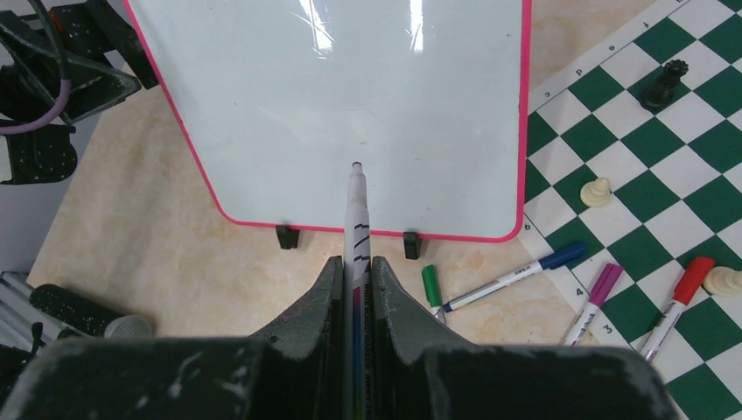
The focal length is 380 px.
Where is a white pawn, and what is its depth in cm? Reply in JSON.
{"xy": [596, 190], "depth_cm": 32.6}
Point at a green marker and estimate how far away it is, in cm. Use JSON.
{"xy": [429, 271], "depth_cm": 38.4}
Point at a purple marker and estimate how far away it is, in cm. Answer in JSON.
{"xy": [612, 271], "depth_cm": 32.7}
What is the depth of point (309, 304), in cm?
9.3
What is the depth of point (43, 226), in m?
0.679
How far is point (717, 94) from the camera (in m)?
0.337
